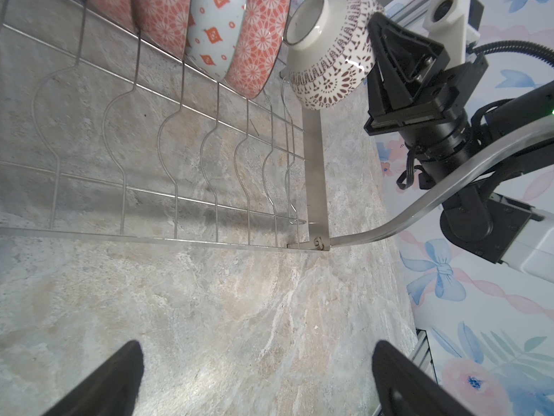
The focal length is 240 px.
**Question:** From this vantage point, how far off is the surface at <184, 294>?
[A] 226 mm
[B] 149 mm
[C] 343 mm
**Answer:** [A] 226 mm

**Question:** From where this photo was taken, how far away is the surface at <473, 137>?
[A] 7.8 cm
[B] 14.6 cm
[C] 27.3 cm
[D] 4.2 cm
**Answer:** [C] 27.3 cm

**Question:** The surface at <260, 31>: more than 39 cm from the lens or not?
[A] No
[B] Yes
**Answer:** [A] No

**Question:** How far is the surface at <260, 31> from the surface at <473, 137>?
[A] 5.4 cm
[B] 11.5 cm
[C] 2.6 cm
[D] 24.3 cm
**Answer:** [D] 24.3 cm

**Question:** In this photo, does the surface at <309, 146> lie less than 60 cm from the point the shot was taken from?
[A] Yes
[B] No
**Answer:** [A] Yes

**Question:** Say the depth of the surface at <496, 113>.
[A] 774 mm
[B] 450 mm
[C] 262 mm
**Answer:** [C] 262 mm

